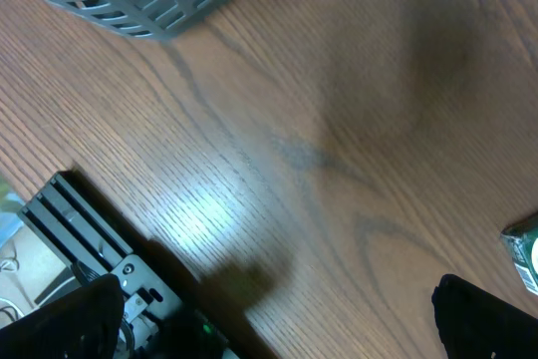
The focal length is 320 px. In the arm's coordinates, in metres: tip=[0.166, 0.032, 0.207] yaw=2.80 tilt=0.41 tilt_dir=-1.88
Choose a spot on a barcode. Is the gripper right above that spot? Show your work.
Barcode: at (524, 272)
Spot straight below the gripper: (278, 202)
Error right in the picture: about 0.230 m
Error up in the picture: about -0.062 m
Picture right, in the arm's axes = (cos(yaw), sin(yaw)) = (cos(2.80), sin(2.80)) = (-0.942, 0.335)
Picture up, in the arm's axes = (-sin(yaw), cos(yaw)) = (-0.335, -0.942)
Move = error right * picture right + error up * picture up = 0.230 * (-0.942, 0.335) + (-0.062) * (-0.335, -0.942) = (-0.196, 0.135) m
Target = tip + move = (0.166, 0.032) + (-0.196, 0.135) = (-0.030, 0.167) m
Length of the move = sqrt((-0.196)^2 + 0.135^2) = 0.238 m
Lined up (within 0.02 m)? 0.238 >= 0.02, so no
